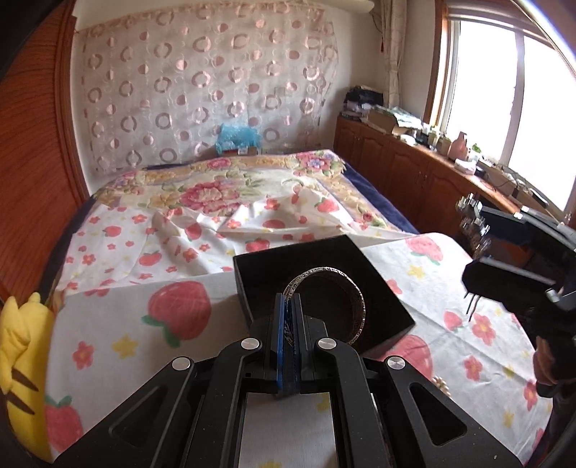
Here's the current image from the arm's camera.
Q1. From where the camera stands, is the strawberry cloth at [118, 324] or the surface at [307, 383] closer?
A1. The surface at [307, 383].

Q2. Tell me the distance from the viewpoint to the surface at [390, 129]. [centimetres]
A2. ~138 centimeters.

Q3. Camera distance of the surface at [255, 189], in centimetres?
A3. ~99 centimeters.

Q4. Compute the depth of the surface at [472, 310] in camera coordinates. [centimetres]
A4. ~23 centimeters.

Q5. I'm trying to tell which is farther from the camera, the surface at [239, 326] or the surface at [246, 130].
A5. The surface at [246, 130].

